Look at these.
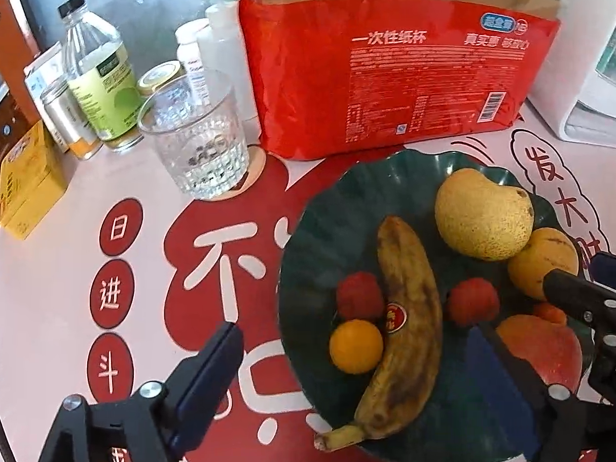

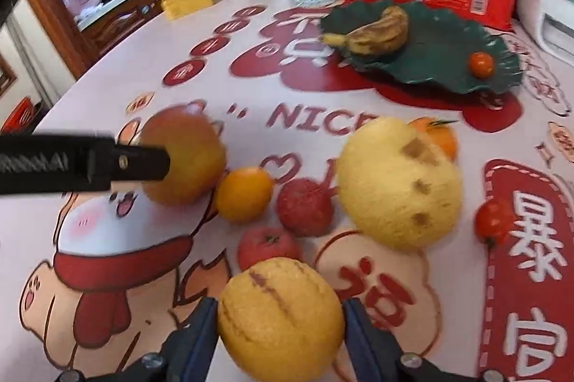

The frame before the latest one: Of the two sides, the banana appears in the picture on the right.
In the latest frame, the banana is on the right.
